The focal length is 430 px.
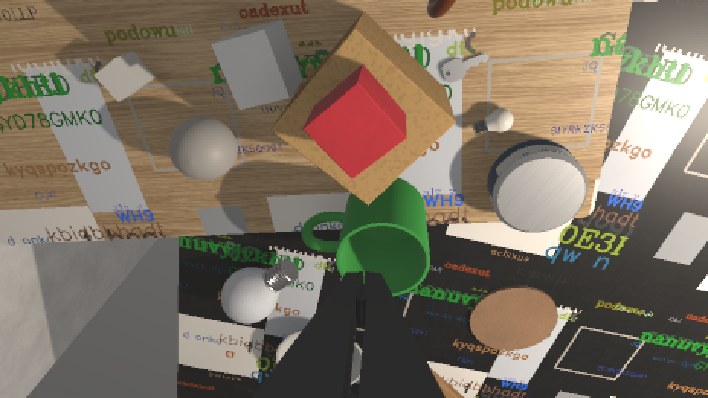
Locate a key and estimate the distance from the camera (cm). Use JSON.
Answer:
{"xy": [461, 66], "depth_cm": 35.3}

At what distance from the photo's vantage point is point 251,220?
460mm

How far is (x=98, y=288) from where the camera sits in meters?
1.054

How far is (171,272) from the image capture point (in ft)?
5.861

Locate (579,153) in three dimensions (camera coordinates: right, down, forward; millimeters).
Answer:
(211, -43, 386)

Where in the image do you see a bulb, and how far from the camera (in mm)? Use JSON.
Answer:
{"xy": [495, 122], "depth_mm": 361}

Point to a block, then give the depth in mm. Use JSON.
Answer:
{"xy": [357, 122], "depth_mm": 253}

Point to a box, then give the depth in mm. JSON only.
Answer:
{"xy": [394, 83], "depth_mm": 284}

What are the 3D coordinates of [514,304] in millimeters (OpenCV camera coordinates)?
(185, 120, 484)

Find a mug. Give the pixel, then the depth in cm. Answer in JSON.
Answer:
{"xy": [380, 241], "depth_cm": 45.5}

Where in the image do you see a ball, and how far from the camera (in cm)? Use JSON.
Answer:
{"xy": [203, 148], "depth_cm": 36.2}

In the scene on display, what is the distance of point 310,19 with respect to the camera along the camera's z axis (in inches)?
13.75

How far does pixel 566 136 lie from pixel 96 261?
102.2 centimetres

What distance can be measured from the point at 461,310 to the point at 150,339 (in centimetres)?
189.1

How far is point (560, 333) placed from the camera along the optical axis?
506mm

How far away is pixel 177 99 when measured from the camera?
398 mm

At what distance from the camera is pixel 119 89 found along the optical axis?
0.369 m

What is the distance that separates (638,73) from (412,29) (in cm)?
19.6

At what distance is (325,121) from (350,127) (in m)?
0.015

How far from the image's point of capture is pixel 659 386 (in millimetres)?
540
